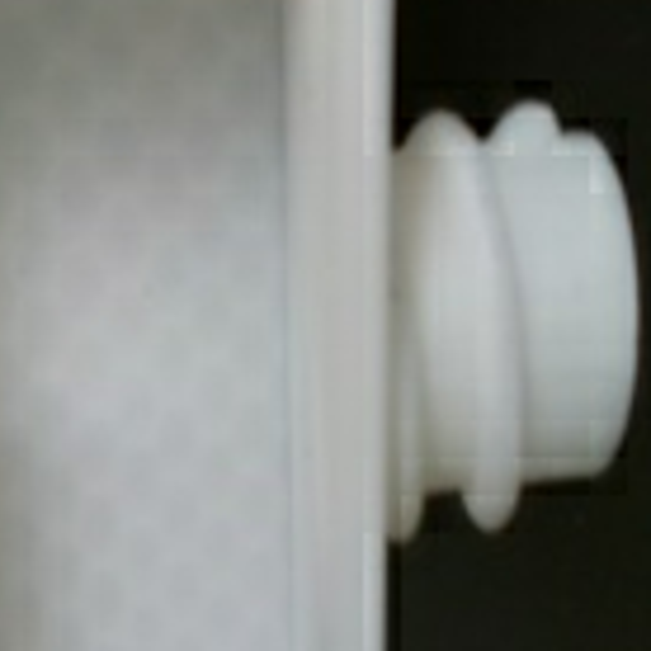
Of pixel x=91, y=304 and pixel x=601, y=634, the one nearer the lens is pixel x=91, y=304.
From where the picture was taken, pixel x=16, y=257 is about 4.1 in away.
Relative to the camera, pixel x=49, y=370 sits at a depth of 4.3 in.
